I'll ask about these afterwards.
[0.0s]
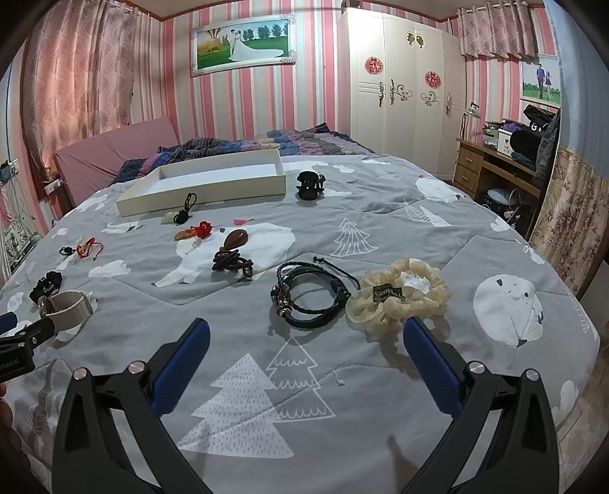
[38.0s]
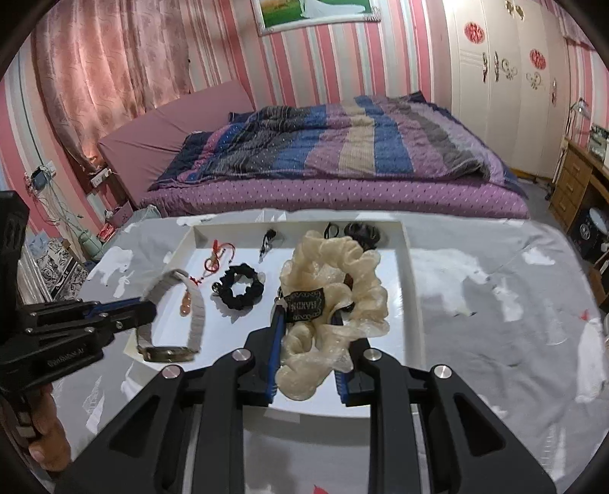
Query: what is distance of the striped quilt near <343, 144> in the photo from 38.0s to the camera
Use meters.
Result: 1.12 metres
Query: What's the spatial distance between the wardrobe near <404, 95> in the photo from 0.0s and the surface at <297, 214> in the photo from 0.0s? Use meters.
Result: 2.65 metres
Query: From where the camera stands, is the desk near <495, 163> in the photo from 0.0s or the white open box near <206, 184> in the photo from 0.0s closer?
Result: the white open box
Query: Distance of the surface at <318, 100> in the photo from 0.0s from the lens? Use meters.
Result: 2.56 metres
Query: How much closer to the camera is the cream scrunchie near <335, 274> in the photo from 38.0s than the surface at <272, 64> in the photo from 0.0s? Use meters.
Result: 2.10 metres
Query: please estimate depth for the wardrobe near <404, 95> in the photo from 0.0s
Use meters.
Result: 2.04 metres
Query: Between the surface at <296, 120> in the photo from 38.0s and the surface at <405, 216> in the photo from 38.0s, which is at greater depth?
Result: the surface at <296, 120> in the photo from 38.0s
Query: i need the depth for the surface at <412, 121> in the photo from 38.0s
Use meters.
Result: 1.28 metres
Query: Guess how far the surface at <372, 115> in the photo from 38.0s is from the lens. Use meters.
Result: 1.49 metres
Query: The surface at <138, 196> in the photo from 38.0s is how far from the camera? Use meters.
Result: 1.24 metres
